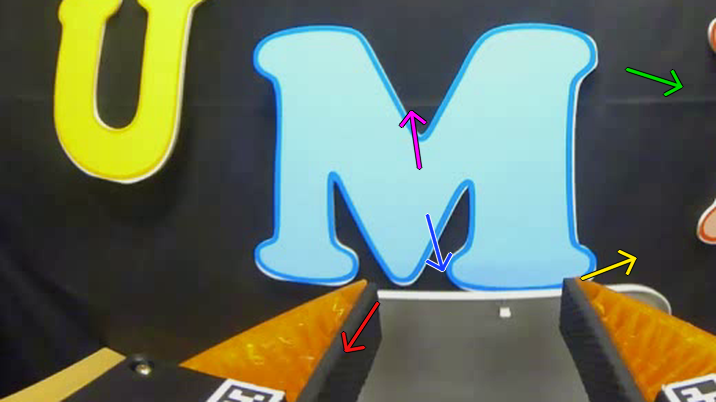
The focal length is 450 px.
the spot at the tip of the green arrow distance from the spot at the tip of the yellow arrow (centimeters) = 21.1
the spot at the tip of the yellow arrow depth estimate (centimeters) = 39.5
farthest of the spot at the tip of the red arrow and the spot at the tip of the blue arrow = spot at the tip of the blue arrow
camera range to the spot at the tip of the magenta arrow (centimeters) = 39.6
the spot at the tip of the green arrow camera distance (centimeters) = 33.1
